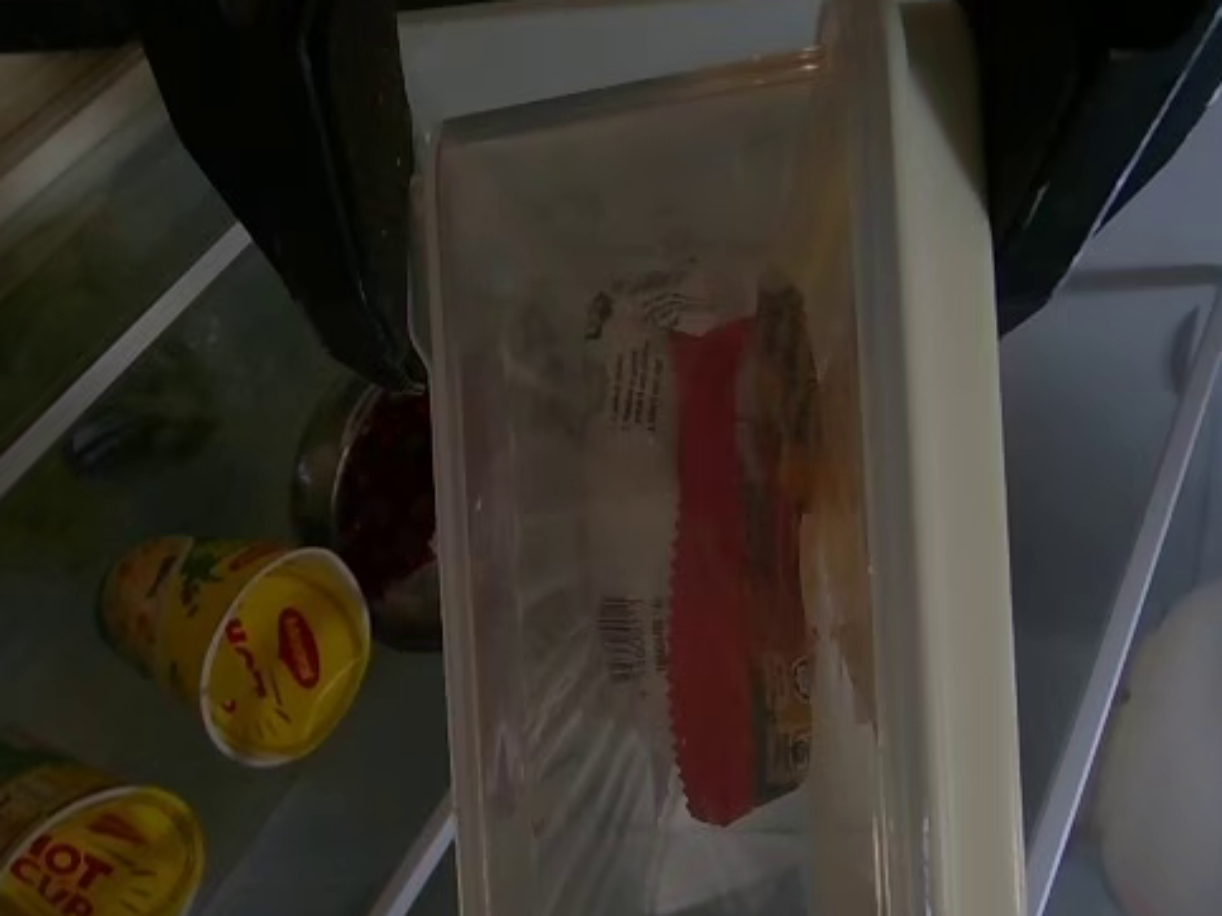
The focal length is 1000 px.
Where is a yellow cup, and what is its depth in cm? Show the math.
Position in the image: (251, 631)
Edges: (161, 539), (343, 716)
Size in the image = √((343 - 161)² + (716 - 539)²) = 254 px
Real size ≈ 12.0 cm
Distance = focal length · real size / size in the image = 1000 · 12.0 / 254 = 47.2 cm
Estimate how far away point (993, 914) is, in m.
0.077
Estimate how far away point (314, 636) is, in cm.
46.7
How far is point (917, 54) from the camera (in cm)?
7.7
